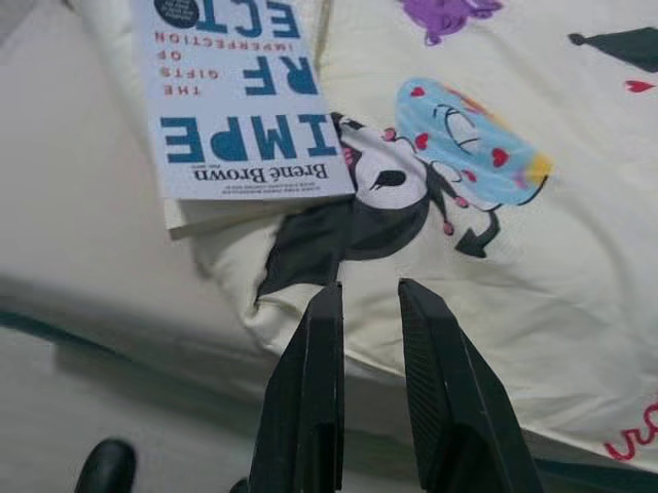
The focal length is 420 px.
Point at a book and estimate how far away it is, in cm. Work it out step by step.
Pixel: (245, 146)
Opposite edges: (148, 120), (318, 84)
Size in the image = √((318 - 148)² + (120 - 84)²) = 174 px
Real size ≈ 14.0 cm
Distance from the camera = focal length · real size / size in the image = 420 · 14.0 / 174 = 33.8 cm
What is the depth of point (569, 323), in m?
0.280
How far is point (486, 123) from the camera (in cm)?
34.8
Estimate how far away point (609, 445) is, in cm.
28.2
